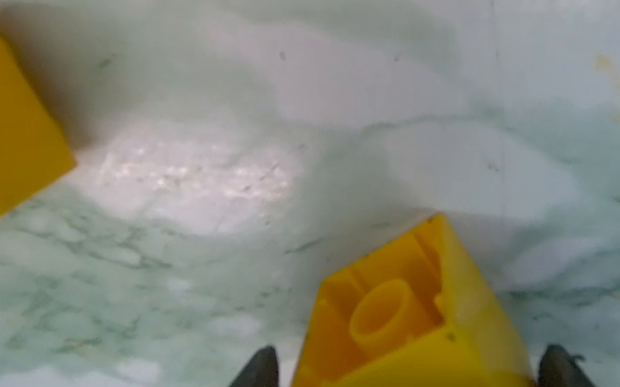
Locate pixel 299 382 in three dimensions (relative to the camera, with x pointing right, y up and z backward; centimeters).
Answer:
(-0.1, -2.9, -8.6)

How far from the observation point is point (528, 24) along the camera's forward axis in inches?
2.93

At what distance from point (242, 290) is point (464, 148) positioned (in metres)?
0.058

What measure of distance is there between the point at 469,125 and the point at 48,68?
8.2 centimetres

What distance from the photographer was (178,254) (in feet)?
0.368

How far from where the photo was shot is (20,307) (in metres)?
0.127

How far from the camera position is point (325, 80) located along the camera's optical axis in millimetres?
87

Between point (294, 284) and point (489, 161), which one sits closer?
point (489, 161)

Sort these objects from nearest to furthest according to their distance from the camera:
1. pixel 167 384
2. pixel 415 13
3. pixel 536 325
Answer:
pixel 415 13 < pixel 536 325 < pixel 167 384

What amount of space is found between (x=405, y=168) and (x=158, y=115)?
50mm

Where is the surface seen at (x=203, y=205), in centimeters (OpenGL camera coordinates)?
(-2.1, -0.2, -10.5)

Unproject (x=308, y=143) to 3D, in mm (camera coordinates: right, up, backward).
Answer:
(1, 10, -94)

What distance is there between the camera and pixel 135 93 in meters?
0.097

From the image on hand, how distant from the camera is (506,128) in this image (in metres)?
0.084

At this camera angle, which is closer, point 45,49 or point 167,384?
point 45,49

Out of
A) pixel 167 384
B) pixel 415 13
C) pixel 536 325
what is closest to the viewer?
pixel 415 13

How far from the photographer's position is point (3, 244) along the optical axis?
12.0 centimetres

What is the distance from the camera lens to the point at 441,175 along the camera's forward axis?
0.091m

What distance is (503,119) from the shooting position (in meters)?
0.083

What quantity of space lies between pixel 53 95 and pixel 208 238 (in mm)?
40

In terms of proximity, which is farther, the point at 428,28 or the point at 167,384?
the point at 167,384

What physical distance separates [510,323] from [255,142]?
0.219 feet

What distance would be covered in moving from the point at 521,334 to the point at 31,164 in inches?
4.05
